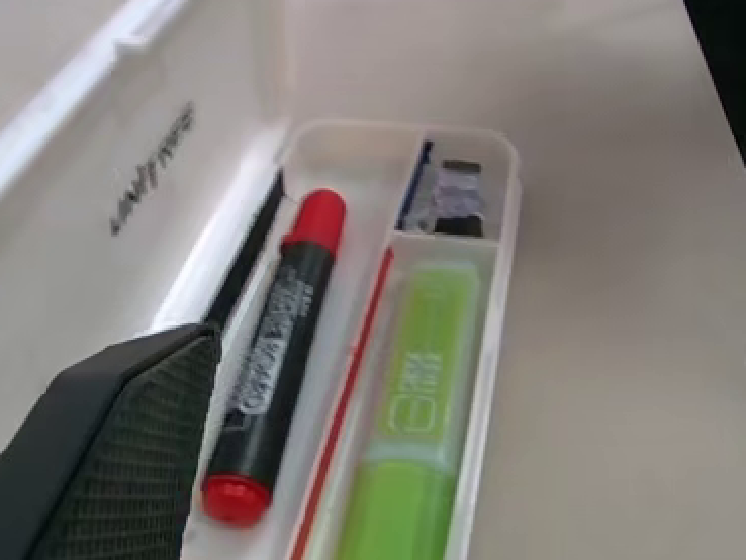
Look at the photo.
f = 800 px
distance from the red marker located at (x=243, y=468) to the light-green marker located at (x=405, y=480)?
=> Just about 0.041m.
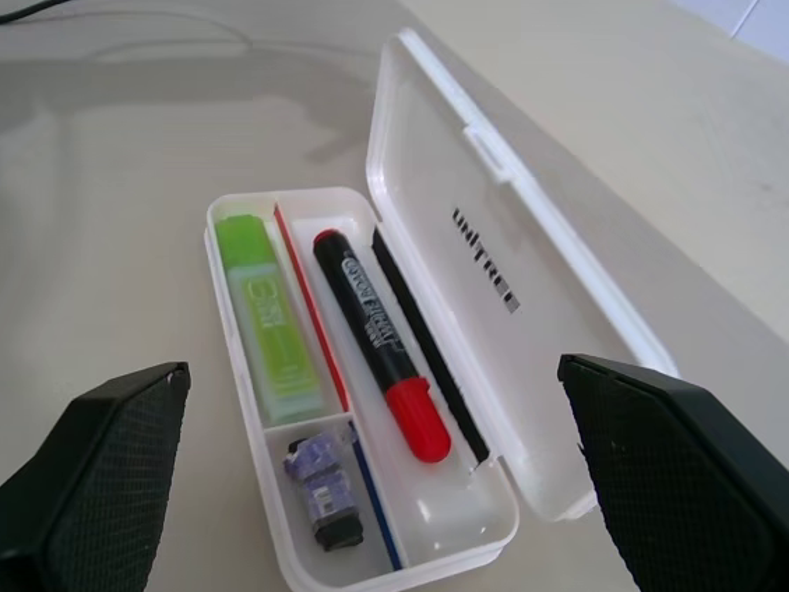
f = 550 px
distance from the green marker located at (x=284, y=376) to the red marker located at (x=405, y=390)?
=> Just about 0.052m.
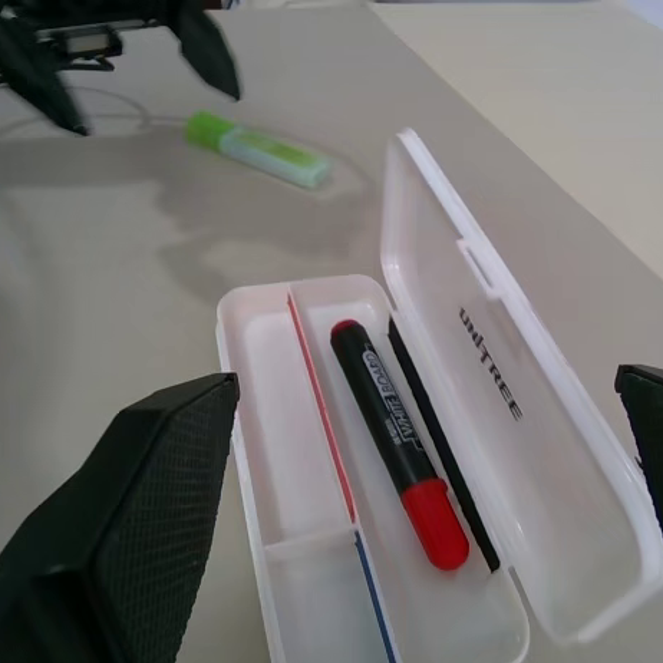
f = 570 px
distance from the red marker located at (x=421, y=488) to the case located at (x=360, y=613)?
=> Just about 0.053m.
